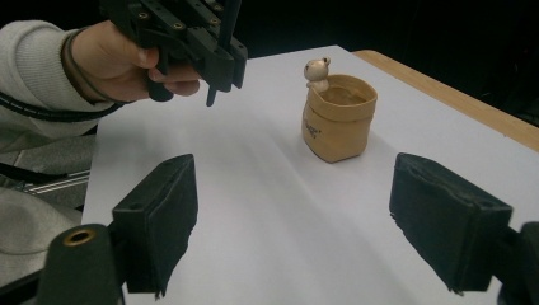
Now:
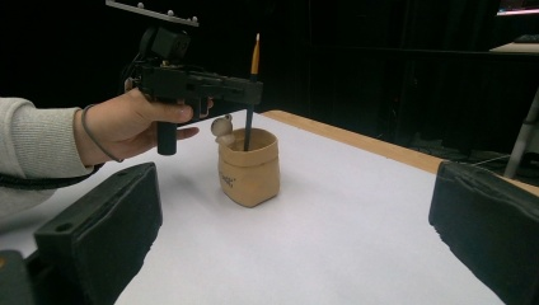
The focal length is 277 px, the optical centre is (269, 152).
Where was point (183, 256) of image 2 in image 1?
[257, 199]
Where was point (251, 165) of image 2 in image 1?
[341, 121]
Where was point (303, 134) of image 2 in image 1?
[400, 86]
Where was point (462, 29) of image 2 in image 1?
out of view
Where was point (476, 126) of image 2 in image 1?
out of view
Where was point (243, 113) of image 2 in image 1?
[335, 50]
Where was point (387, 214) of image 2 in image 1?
hidden
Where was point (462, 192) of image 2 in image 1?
on the gripper
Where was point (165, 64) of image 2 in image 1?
out of view
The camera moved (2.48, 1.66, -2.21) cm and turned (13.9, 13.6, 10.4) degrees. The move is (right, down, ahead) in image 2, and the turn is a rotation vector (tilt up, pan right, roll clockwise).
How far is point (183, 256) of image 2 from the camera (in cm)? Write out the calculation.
Same point in image 1: (257, 199)
Lens distortion: small
Without the rotation = (257, 199) rotated by (-13.9, -13.6, -10.4) degrees = (202, 284)
Disparity in y = 284 - 256 = 28 px
Pixels from centre = 284 - 152 = 132 px
Depth = (focal length × move down - pixels from centre × move ahead) / disparity = (277 × 1.66 - 132 × (-2.21)) / 28 = (459.82 - (-291.72)) / 28 = 751.54 / 28 = 26.8 cm
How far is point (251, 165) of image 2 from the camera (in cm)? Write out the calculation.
Same point in image 1: (341, 121)
Lens distortion: small
Without the rotation = (341, 121) rotated by (-13.9, -13.6, -10.4) degrees = (273, 182)
Disparity in x = 273 - 251 = 22 px
Pixels from centre = 273 - 269 = 4 px
Depth = (focal length × move right - pixels from centre × move ahead) / disparity = (277 × 2.48 - 4 × (-2.21)) / 22 = (686.96 - (-8.84)) / 22 = 695.8 / 22 = 31.6 cm
